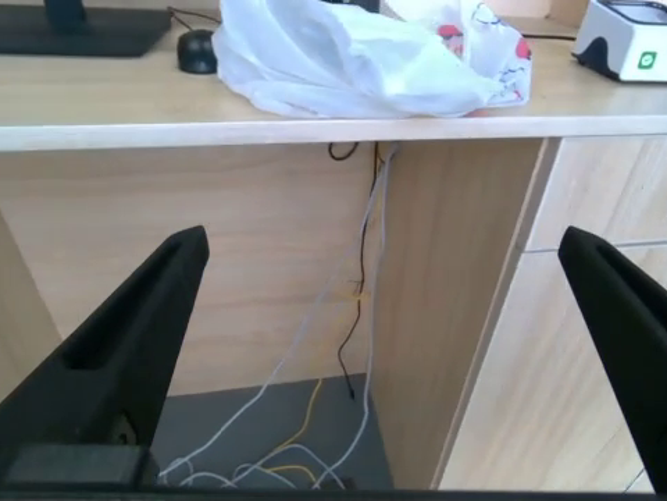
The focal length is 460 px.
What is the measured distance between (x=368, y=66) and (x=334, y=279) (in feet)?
2.610

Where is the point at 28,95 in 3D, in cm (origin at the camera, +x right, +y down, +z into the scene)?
(-25.9, -13.2, 39.1)

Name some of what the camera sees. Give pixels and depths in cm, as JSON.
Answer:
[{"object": "translucent shopping bag", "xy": [355, 63], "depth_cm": 26.9}]

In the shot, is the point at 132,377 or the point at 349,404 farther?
the point at 349,404

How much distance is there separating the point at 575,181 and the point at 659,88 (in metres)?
0.155

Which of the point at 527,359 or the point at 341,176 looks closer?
the point at 527,359

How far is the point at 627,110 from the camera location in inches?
16.15

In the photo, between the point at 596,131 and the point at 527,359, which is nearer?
the point at 596,131

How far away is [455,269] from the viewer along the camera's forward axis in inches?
24.62

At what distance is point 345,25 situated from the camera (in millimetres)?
258

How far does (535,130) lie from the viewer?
1.283 feet

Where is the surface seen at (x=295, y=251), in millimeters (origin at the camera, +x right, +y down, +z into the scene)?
(-84, 3, 988)

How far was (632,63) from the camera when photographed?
46.2 cm

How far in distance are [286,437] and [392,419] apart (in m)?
0.281

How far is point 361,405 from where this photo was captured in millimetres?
1175

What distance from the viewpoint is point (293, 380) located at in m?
1.248

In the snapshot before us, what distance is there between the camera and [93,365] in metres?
0.086

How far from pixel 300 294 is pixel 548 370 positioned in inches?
23.35
